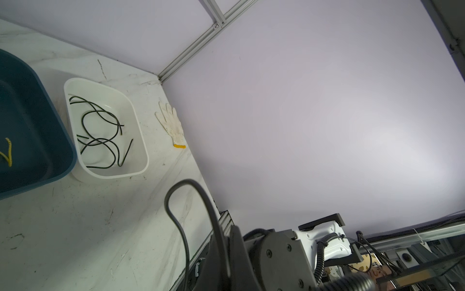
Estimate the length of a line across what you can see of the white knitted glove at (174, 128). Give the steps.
Real size ≈ 21.7 cm
Edges: (159, 102), (185, 146)
Size in pixels = sqrt((185 - 159)^2 + (146 - 102)^2) = 51 px
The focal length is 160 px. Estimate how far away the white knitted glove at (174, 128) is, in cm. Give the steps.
Distance = focal length * real size / size in pixels = 160 * 21.7 / 51 = 68.1 cm
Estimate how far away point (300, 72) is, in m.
0.650
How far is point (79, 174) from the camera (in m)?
0.340
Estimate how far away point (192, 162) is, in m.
0.751
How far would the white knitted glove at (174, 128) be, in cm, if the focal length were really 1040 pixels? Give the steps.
Distance = focal length * real size / size in pixels = 1040 * 21.7 / 51 = 442.5 cm
